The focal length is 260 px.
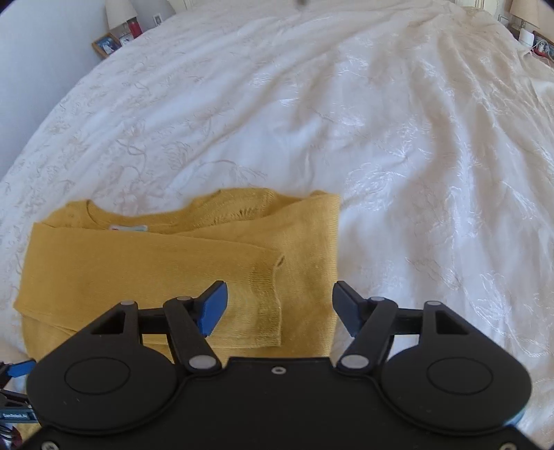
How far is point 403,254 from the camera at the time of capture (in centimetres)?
18.1

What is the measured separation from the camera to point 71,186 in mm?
295

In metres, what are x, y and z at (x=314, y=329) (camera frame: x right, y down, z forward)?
(0.023, 0.068, 0.163)

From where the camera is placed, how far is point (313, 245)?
18.6 centimetres

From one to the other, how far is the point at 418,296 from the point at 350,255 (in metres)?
0.06

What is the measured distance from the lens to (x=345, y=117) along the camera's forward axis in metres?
0.26

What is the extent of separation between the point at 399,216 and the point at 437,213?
1.42 inches

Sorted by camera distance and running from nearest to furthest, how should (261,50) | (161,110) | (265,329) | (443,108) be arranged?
1. (265,329)
2. (443,108)
3. (161,110)
4. (261,50)

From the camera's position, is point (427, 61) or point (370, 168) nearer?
point (370, 168)

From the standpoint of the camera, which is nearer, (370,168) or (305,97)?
(370,168)

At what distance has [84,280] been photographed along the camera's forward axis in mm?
206

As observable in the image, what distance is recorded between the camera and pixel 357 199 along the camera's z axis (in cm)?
21.1

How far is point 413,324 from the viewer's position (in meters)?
0.08

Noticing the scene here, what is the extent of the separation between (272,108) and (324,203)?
0.16m

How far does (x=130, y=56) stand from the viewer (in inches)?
22.02

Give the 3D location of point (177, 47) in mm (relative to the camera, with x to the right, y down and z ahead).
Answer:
(-271, -475, 513)

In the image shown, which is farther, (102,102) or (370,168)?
(102,102)

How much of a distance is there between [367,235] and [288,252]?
0.07m

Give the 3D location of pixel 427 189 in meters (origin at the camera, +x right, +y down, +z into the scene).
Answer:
(0.135, -0.035, 0.207)

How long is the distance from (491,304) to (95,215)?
406mm

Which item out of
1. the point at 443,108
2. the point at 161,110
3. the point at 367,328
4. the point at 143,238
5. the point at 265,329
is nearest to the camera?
the point at 367,328

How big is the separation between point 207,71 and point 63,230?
0.36m

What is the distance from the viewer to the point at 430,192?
0.20 m
